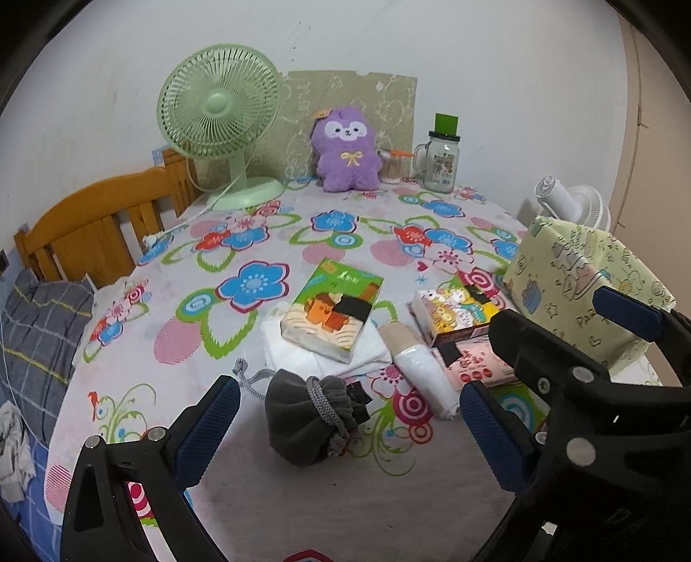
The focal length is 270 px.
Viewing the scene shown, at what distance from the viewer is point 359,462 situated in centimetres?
14.6

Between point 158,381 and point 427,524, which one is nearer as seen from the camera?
point 427,524

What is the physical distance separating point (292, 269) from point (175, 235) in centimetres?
26.3

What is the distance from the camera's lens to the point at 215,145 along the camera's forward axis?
34.8 centimetres

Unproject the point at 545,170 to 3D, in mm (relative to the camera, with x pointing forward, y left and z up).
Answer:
(657, -690, 462)

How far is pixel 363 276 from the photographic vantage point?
20.5 cm

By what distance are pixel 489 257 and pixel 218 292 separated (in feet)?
1.157

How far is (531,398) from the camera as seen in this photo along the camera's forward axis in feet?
0.566

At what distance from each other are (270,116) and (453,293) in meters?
0.407

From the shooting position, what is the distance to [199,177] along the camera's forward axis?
556mm

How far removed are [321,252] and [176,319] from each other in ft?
0.626

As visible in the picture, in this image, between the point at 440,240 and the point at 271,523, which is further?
the point at 440,240

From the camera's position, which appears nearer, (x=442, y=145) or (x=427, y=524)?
(x=427, y=524)

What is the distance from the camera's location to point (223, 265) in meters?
0.311

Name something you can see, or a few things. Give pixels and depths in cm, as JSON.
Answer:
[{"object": "grey drawstring pouch", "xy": [309, 417], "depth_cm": 13.8}, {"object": "green tissue pack", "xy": [335, 311], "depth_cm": 18.3}, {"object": "folded white cloth", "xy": [298, 350], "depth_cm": 18.9}, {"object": "purple plush", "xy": [348, 149], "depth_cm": 48.0}]

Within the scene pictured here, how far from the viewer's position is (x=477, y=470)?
5.33 inches

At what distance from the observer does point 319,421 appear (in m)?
0.136

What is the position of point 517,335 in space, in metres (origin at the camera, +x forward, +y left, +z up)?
(0.080, -0.060, -0.012)
